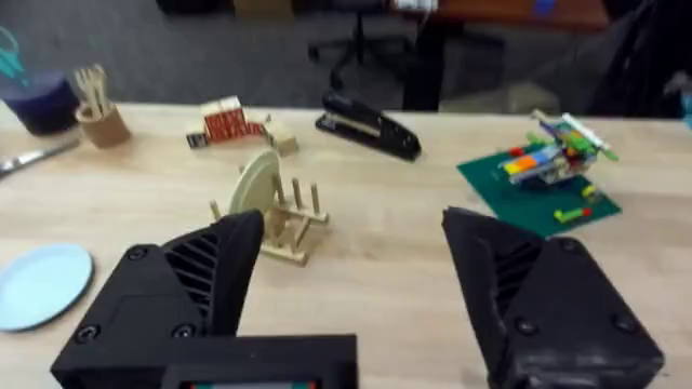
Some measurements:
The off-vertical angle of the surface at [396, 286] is 90°.
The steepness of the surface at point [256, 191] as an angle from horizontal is 86°.
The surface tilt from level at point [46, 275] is 1°.
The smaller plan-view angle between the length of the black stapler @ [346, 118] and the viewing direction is 57°.
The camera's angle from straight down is 43°.
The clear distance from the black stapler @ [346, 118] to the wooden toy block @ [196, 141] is 17.7cm.
